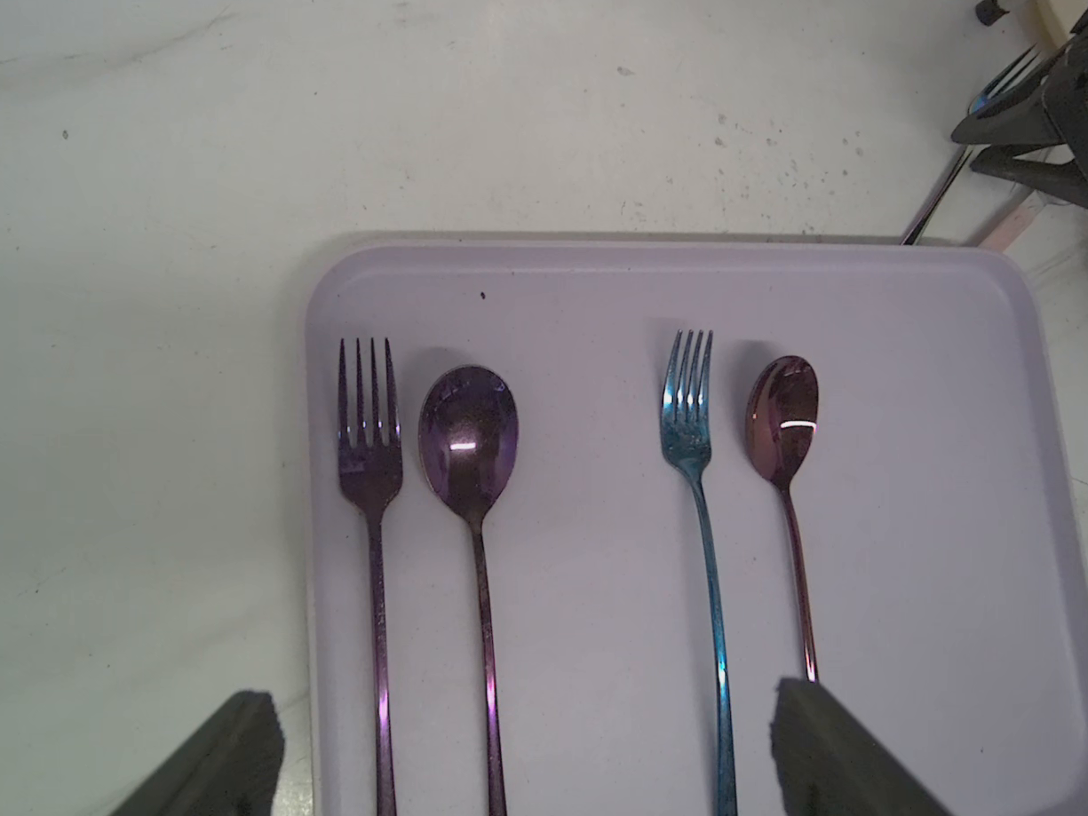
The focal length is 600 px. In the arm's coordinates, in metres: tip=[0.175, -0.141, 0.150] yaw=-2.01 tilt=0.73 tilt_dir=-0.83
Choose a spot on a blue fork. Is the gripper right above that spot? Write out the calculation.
Blue fork: pixel (688, 364)
Where the gripper would land: (370, 586)
Gap right in the picture ≈ 0.144 m
Gap up in the picture ≈ 0.084 m
Picture right, in the arm's axes = (cos(yaw), sin(yaw)) = (cos(-2.01), sin(-2.01)) = (-0.425, -0.905)
Picture up, in the arm's axes = (-sin(yaw), cos(yaw)) = (0.905, -0.425)
Move = gap right * picture right + gap up * picture up = 0.144 * (-0.425, -0.905) + 0.084 * (0.905, -0.425) = (0.015, -0.166) m
New position = tip + move = (0.175, -0.141) + (0.015, -0.166) = (0.190, -0.307) m
Length of the move = sqrt(0.015^2 + (-0.166)^2) = 0.167 m
Lined up (within 0.02 m)? 0.167 >= 0.02, so no
